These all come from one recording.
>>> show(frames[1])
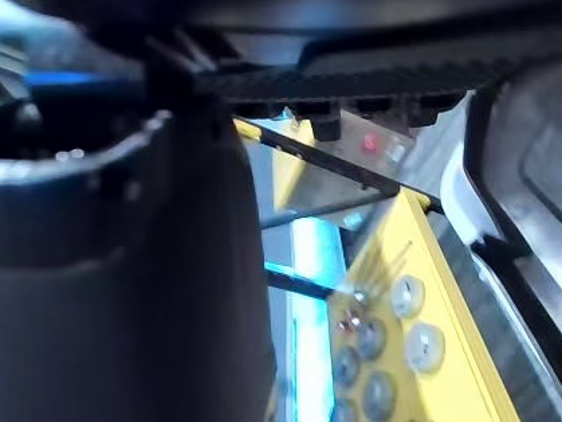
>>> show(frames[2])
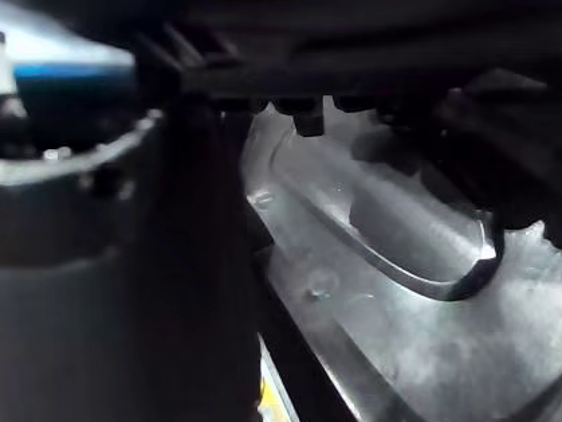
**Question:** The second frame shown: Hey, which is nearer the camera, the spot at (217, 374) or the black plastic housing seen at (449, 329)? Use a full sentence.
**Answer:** Out of the spot at (217, 374) and the black plastic housing seen at (449, 329), closest to the camera is the spot at (217, 374).

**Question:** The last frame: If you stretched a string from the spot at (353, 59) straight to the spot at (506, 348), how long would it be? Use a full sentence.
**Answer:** The segment joining the spot at (353, 59) and the spot at (506, 348) has a length of 3.0 inches.

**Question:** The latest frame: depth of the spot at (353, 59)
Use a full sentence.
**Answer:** The distance from the camera to the spot at (353, 59) is 2.3 inches.

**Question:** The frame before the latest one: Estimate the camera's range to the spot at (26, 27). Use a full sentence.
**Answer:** The depth of the spot at (26, 27) is 2.1 inches.

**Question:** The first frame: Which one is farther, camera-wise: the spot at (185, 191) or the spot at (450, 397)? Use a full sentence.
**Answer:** Of the spot at (185, 191) and the spot at (450, 397), the one farther from the camera is the spot at (450, 397).

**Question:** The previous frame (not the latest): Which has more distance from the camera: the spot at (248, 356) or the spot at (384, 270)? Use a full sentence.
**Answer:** For the spot at (384, 270) versus the spot at (248, 356), the deeper object is the spot at (384, 270).

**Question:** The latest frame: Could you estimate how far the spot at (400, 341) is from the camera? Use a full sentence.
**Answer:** Relative to the camera, the spot at (400, 341) sits at a depth of 4.3 inches.

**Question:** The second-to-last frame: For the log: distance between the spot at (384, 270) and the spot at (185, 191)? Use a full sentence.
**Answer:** As the crow flies, the spot at (384, 270) to the spot at (185, 191) is 37.7 inches.

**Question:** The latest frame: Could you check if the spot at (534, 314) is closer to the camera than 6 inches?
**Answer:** yes

